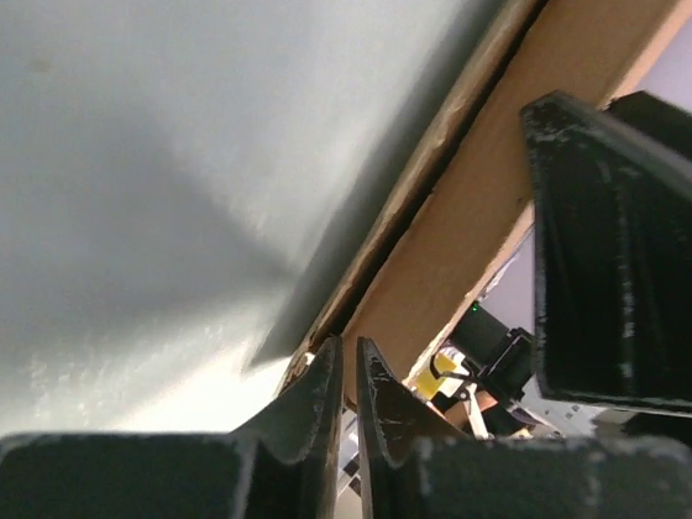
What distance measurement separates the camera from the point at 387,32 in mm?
95

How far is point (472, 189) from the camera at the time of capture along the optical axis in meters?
0.146

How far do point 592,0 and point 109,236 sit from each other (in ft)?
0.430

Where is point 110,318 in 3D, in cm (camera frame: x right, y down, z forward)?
(-4.1, 1.0, 8.2)

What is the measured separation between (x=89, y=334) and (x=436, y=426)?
0.060m

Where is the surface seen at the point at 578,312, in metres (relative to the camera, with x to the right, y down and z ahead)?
(0.064, 0.015, 0.131)

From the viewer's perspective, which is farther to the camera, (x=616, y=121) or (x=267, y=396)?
(x=267, y=396)

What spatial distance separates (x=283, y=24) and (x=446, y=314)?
0.108m

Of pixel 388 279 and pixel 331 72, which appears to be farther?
pixel 388 279

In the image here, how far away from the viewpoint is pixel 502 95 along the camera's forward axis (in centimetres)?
14.1

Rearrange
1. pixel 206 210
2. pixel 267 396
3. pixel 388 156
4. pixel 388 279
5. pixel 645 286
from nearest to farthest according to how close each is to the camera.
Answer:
pixel 206 210, pixel 645 286, pixel 388 156, pixel 388 279, pixel 267 396

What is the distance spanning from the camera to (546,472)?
0.103ft

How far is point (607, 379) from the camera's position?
122mm

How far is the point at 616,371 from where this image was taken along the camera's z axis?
0.398 feet

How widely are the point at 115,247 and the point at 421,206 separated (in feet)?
0.332

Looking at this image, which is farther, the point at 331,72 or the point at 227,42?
the point at 331,72

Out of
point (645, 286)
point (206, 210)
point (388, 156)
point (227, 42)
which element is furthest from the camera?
point (388, 156)

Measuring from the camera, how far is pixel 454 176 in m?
0.148

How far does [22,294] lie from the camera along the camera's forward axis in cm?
6.3

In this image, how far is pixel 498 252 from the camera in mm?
147

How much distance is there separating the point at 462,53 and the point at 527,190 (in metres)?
0.043

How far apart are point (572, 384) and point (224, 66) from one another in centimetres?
11.6

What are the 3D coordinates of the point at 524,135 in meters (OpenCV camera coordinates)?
(0.051, -0.035, 0.138)
